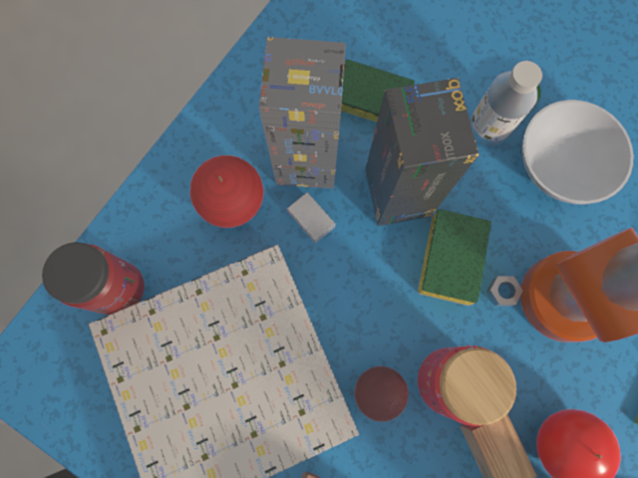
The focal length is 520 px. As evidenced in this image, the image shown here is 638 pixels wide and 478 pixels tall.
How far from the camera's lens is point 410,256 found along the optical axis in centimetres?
61.6

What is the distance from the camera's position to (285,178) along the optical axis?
61.2 cm

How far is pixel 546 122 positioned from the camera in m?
0.631

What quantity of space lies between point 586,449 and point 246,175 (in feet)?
1.435

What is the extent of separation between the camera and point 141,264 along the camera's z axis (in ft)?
2.010

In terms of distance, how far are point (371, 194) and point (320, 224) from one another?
0.241ft

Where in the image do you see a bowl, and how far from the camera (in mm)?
(577, 152), 642 mm

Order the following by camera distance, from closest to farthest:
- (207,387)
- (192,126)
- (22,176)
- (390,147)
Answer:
(390,147)
(207,387)
(192,126)
(22,176)

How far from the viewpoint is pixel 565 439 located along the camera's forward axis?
0.510 m

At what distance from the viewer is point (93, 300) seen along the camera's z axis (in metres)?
0.504

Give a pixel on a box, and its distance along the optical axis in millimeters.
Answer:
(222, 375), 548 millimeters

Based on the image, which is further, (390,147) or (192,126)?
(192,126)

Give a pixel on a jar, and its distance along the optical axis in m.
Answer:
[92, 279], 0.491 m

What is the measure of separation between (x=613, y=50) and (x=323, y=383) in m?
0.568

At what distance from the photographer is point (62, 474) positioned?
1097 mm

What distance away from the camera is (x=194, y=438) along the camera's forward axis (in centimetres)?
53.4

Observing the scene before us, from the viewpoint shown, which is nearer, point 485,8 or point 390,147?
point 390,147

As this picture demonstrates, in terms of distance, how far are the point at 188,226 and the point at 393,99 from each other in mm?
298

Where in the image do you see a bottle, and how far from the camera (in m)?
(505, 104), 0.559 m

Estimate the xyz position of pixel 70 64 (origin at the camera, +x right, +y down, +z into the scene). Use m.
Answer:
(-0.701, -0.494, 1.498)

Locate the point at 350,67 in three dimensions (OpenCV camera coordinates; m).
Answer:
(0.039, -0.211, 0.644)
